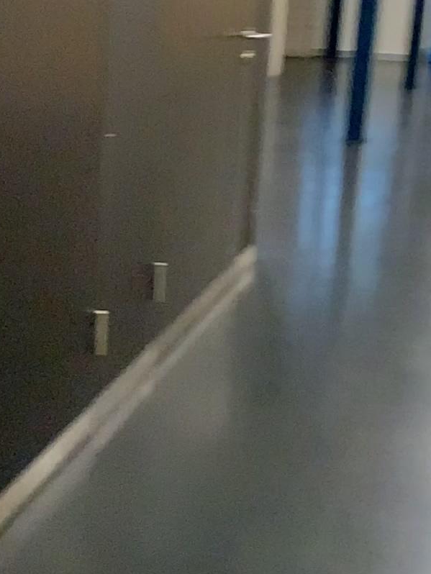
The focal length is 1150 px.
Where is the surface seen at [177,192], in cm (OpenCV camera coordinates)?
(-13, -31, 381)

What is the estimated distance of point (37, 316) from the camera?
279cm

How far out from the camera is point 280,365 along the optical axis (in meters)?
3.87

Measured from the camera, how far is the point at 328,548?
108 inches

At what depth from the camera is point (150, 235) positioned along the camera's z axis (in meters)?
3.62

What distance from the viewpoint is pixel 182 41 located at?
11.9 feet

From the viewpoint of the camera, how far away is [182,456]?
3186 millimetres

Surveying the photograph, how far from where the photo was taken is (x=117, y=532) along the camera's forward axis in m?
2.77

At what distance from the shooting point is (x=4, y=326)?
8.57 ft

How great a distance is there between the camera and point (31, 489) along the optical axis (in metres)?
2.87
